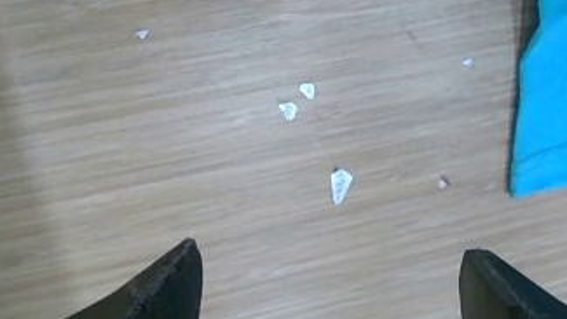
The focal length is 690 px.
> I want to know the distance between the gripper fingertips and the tiny white scrap at (x=339, y=182).
It's 0.133 m.
